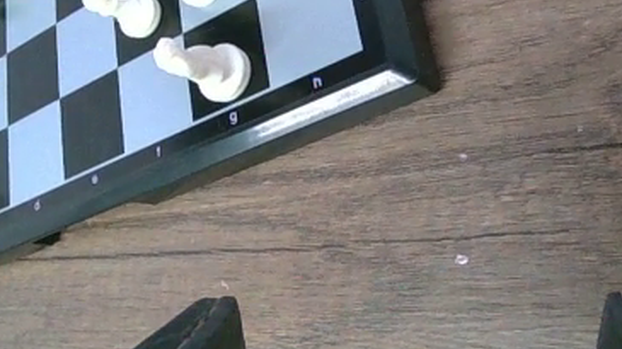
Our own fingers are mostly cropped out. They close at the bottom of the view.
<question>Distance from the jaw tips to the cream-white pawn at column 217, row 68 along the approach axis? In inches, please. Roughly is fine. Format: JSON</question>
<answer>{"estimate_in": 4}</answer>
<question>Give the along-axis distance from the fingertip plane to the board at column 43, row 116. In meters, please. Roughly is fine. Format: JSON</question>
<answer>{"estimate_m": 0.15}</answer>
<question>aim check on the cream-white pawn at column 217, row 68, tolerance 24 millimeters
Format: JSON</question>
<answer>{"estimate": false}</answer>
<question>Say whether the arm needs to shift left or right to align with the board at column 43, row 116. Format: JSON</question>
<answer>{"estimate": "left"}</answer>
